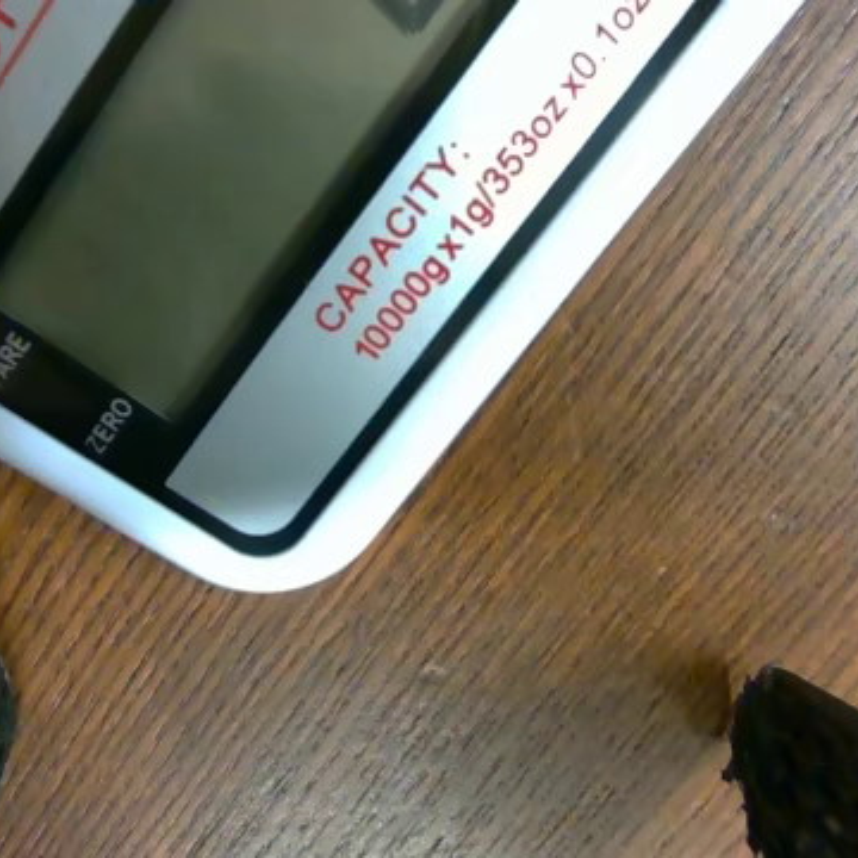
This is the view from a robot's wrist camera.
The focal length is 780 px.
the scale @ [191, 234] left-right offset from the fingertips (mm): left by 16
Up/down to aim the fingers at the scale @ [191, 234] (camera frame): up
